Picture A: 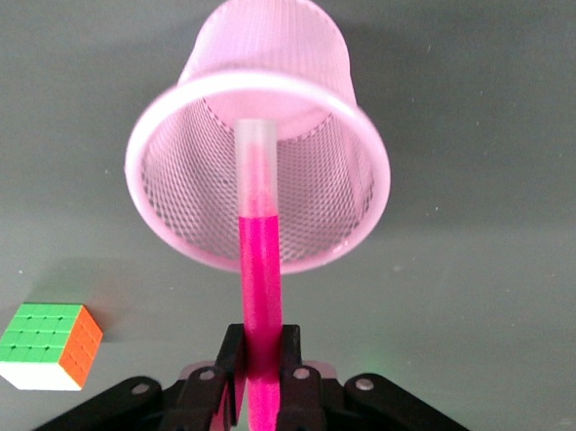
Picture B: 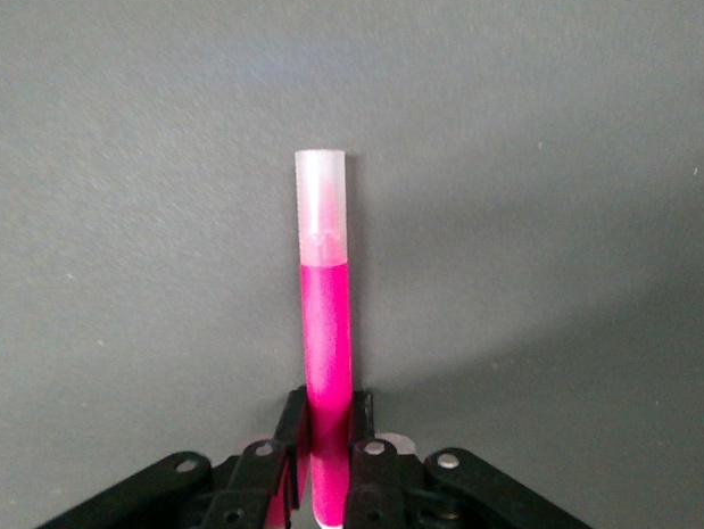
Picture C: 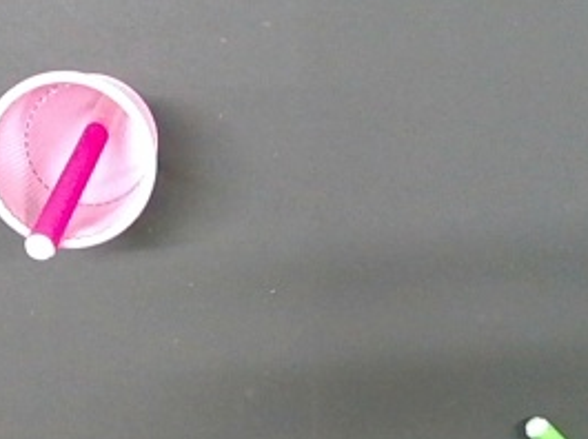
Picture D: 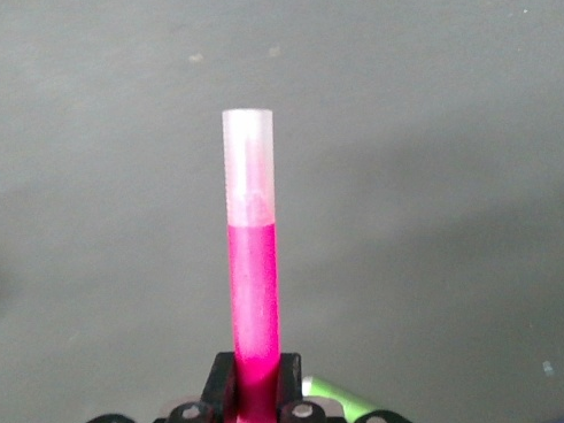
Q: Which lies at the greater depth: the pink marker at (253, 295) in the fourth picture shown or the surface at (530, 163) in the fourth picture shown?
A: the surface at (530, 163) in the fourth picture shown
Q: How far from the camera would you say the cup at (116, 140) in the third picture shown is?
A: 520 mm
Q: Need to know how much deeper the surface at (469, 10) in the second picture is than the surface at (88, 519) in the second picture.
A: 48 mm
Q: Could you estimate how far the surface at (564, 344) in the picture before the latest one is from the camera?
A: 583 mm
